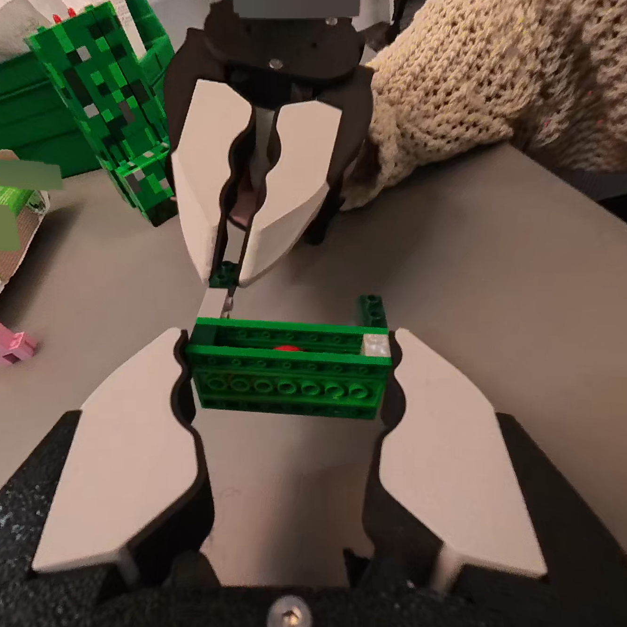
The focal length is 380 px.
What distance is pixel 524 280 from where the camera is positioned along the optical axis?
0.703 feet

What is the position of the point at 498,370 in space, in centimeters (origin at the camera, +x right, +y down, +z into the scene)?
(8.4, 2.8, 17.9)

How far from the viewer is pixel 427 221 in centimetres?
27.0

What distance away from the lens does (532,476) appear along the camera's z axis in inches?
2.91

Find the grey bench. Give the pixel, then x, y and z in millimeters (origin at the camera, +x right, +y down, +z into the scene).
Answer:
[518,296], at (105, -6, 207)

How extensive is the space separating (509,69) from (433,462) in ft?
0.986

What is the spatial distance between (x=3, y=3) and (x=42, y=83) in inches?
2.57

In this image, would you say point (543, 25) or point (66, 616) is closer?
point (66, 616)

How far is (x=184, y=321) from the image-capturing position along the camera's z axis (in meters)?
0.253

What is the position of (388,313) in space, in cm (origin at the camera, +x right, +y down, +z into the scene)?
(4.1, 0.2, 21.9)

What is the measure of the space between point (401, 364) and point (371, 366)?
1.1cm

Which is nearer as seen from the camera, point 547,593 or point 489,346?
point 547,593

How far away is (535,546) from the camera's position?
0.199 feet

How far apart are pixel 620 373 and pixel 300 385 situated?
0.456 feet

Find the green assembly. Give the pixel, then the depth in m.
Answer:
[286, 367], 0.118 m

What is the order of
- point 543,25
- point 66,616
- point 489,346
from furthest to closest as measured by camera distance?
1. point 543,25
2. point 489,346
3. point 66,616

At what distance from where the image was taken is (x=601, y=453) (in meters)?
0.145

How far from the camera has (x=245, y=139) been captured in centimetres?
17.1

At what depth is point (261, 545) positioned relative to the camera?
14.3 cm
